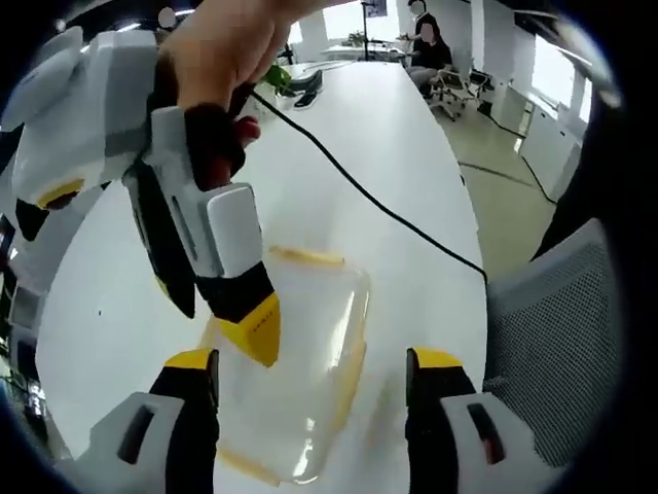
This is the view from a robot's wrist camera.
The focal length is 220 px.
Please give distance of the plant @ [278, 77] from the white table @ [391, 134].
33.2 cm
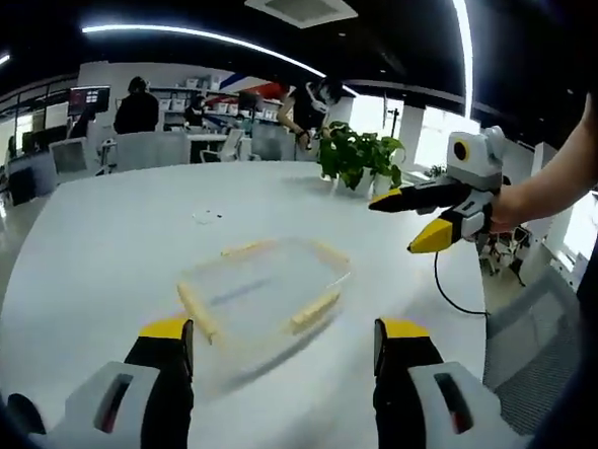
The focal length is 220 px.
Please give distance of the surface at [209, 76] from the potted plant @ [361, 158].
583.2 cm
